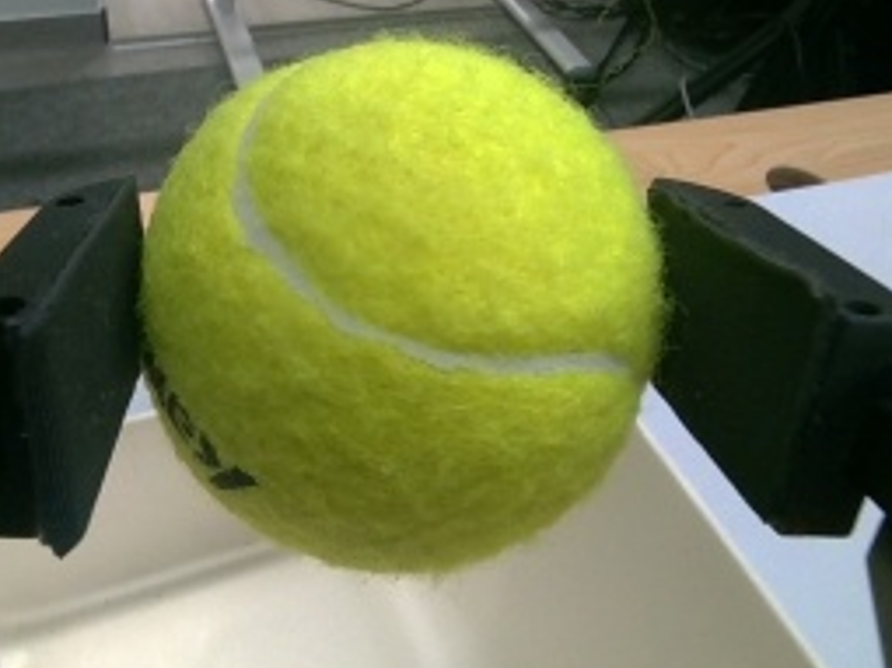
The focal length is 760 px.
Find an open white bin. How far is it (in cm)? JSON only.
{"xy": [652, 613], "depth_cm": 17.8}
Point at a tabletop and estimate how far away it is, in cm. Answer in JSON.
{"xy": [827, 131], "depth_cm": 57.6}
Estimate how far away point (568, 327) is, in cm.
6.7
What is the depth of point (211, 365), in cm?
6.9
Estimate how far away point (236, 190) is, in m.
0.069
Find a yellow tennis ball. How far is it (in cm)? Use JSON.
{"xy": [407, 299], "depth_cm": 6.3}
